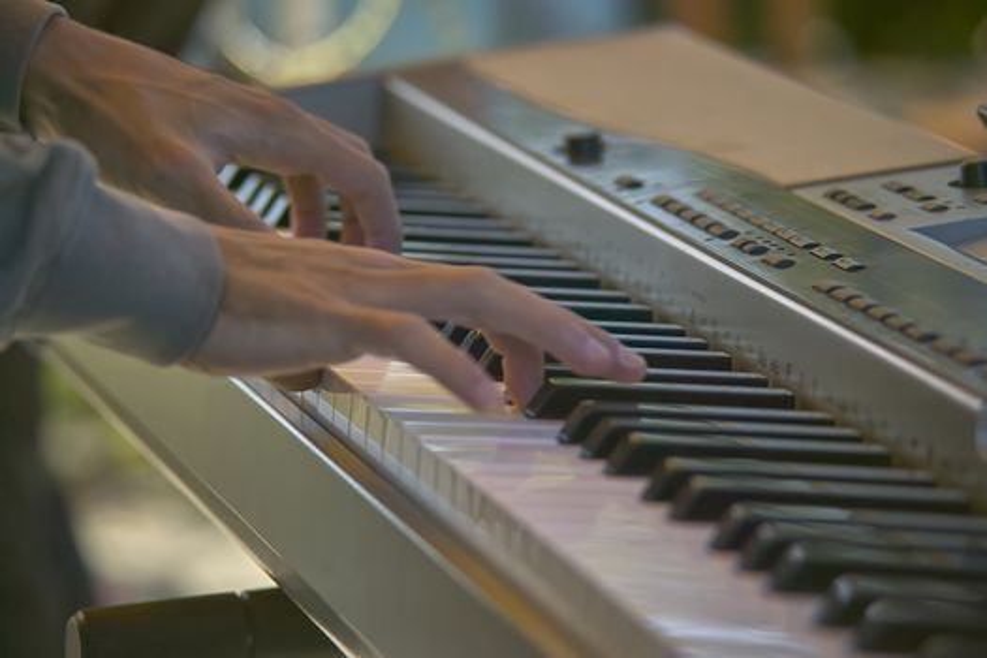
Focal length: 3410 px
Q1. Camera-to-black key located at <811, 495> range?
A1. around 872 mm

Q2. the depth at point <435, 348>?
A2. around 867 mm

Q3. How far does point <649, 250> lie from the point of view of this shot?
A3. around 1037 mm

